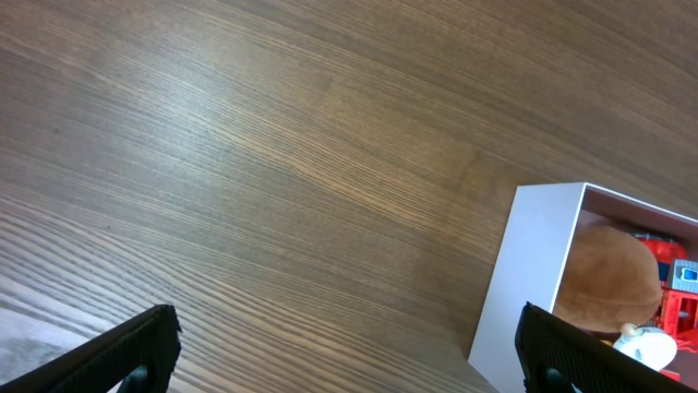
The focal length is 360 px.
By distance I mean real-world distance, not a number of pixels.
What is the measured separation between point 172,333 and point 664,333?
396 mm

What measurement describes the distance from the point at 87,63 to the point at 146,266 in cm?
19.3

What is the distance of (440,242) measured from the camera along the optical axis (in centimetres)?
36.0

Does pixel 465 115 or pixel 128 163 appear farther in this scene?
pixel 465 115

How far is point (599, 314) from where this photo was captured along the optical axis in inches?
11.86

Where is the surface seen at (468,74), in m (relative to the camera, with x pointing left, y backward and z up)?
(-0.123, -0.366, 0.127)

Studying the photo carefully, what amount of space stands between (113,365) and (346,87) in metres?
0.32

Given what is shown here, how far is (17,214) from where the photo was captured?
31.0 centimetres

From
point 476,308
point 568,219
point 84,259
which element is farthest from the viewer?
point 476,308

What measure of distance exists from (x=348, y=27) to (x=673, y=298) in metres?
0.40

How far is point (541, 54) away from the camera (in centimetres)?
37.7

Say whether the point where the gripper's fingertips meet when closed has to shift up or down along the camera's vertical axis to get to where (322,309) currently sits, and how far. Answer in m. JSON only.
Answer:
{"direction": "down", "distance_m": 0.075}

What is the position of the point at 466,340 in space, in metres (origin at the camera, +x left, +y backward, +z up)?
(-0.120, -0.362, -0.147)

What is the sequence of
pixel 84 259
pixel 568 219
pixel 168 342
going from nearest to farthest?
1. pixel 168 342
2. pixel 568 219
3. pixel 84 259

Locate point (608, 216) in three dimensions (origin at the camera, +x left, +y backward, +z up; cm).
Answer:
(-27.1, -36.7, -2.0)

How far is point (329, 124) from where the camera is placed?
34.7 centimetres

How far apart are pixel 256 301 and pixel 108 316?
0.13m

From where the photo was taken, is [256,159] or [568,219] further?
[256,159]

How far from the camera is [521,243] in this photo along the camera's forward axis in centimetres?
33.6

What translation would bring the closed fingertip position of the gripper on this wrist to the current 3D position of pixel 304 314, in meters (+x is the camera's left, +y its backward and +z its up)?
(0.042, -0.246, -0.080)

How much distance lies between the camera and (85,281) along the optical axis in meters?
0.32

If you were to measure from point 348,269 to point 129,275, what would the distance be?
0.20m

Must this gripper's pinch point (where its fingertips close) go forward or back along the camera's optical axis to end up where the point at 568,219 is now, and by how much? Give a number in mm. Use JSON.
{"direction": "forward", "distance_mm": 190}

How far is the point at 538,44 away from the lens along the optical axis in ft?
1.24

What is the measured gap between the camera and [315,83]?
0.35m

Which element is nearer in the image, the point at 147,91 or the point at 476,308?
the point at 147,91

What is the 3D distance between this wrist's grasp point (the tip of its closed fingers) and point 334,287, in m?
0.26
